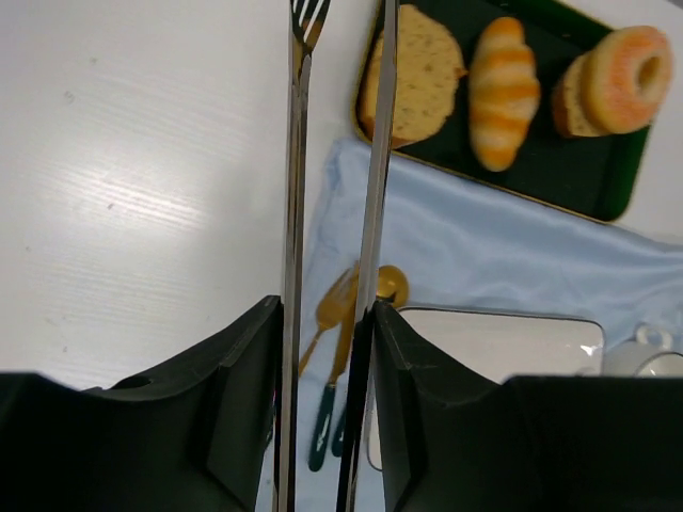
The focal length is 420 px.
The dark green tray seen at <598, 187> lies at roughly 43.1 cm from the camera.
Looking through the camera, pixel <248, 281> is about 35.4 cm away.
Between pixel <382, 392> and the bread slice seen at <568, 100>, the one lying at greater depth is the bread slice seen at <568, 100>.
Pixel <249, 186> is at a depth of 34.5 cm.
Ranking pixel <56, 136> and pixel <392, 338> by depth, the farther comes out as pixel <56, 136>.
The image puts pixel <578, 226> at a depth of 41.6 cm.
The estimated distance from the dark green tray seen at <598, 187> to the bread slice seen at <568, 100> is 10.1 cm.
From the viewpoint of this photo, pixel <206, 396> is 7.0 cm away.
